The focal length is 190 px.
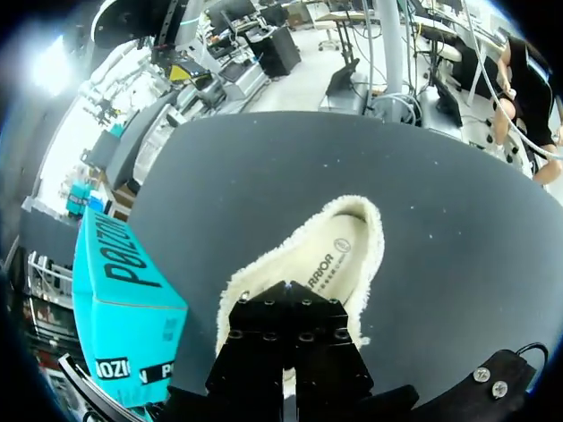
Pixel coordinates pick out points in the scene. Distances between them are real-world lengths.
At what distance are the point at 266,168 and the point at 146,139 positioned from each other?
3.366 feet

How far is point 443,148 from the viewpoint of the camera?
0.580 feet

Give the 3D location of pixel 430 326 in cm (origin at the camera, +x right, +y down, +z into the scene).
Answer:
(15.2, 11.9, 12.1)

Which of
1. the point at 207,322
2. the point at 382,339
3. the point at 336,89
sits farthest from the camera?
the point at 336,89

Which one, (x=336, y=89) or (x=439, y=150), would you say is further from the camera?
(x=336, y=89)

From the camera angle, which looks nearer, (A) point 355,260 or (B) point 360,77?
(A) point 355,260

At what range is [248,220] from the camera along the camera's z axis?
0.834 ft

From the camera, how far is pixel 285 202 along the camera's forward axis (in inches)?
9.51

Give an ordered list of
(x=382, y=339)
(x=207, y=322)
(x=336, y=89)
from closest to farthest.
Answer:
(x=382, y=339), (x=207, y=322), (x=336, y=89)

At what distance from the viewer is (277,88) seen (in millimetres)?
1664

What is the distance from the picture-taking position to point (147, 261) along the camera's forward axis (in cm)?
29.8

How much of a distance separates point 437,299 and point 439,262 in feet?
0.133

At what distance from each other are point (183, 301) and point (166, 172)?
32.5 cm

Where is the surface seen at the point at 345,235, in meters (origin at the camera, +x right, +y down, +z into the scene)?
(0.059, 0.023, 0.168)

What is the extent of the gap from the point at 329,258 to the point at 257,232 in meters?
0.107

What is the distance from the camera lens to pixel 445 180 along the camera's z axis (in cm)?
16.5

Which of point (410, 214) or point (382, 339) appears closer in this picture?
point (382, 339)

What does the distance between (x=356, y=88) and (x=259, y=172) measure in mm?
940

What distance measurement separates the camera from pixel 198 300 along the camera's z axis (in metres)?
0.240

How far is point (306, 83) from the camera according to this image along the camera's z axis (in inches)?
60.20

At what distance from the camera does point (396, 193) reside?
18.9 centimetres

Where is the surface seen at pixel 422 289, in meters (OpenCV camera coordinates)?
(0.144, 0.079, 0.141)

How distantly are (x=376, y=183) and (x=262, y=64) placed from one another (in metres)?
2.125
